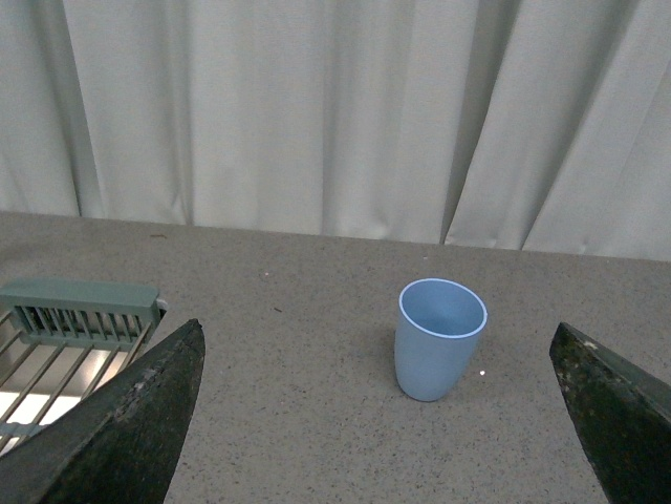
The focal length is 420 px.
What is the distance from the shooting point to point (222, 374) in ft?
1.39

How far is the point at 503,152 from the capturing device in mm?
559

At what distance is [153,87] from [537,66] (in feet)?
1.61

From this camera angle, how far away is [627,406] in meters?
0.07

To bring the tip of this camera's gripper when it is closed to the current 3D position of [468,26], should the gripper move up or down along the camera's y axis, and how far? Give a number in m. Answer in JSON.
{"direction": "up", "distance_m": 0.288}

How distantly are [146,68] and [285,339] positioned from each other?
39.5cm

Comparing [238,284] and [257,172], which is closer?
[238,284]

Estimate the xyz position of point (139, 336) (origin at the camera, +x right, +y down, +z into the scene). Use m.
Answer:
(-0.226, 0.090, 0.483)

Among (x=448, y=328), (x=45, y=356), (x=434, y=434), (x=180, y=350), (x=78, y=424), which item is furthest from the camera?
(x=45, y=356)

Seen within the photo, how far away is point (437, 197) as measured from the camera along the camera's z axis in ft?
1.99

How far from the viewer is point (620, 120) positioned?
524mm

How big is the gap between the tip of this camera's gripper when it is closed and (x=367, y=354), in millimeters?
367

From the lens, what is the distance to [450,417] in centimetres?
39.9

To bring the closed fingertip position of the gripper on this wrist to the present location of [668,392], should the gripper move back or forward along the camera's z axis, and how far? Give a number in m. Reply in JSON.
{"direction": "back", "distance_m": 0.027}

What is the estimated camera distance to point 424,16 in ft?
1.55

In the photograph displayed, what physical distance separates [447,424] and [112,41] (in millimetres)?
587

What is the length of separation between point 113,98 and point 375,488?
0.56 meters

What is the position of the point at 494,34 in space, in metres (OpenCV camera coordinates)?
(0.193, -0.271, 0.501)

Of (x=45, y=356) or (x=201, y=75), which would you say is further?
(x=201, y=75)

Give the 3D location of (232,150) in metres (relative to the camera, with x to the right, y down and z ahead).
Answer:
(-0.144, -0.152, 0.588)

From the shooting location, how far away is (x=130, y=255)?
58.5 centimetres

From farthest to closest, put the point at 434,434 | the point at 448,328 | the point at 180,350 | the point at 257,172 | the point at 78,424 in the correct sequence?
the point at 257,172, the point at 448,328, the point at 434,434, the point at 180,350, the point at 78,424

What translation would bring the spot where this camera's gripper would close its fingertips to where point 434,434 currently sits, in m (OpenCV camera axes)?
(0.083, 0.140, 0.282)

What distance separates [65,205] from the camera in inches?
26.06

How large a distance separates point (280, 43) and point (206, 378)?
395 mm

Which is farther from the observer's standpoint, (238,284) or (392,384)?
(238,284)

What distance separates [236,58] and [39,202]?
0.41m
